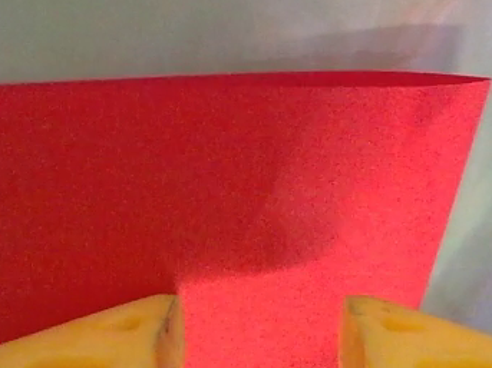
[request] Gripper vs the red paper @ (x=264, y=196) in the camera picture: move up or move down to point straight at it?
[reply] up
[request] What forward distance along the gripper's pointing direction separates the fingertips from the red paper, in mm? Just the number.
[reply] 8
